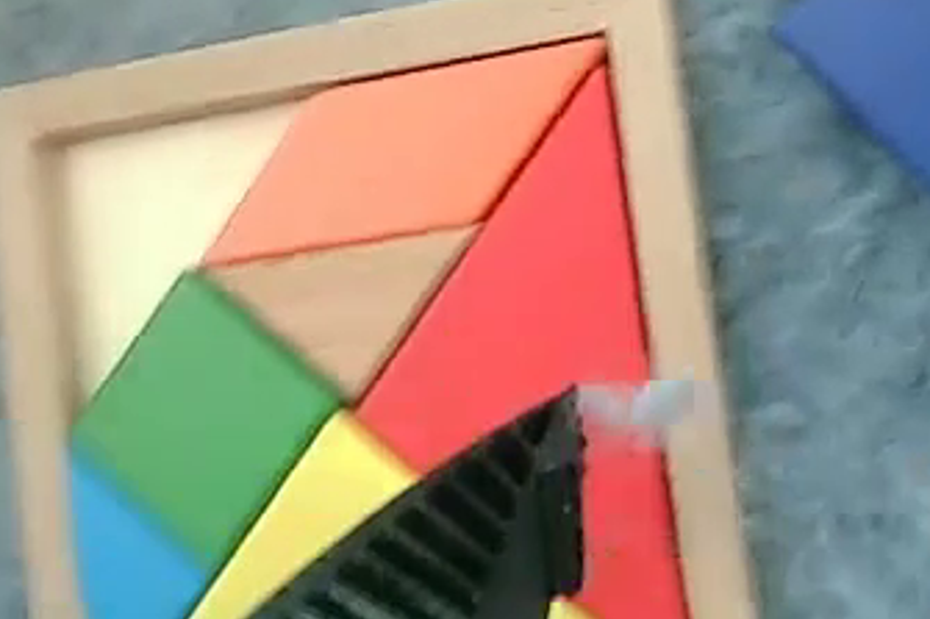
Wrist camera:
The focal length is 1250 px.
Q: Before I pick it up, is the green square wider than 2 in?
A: no
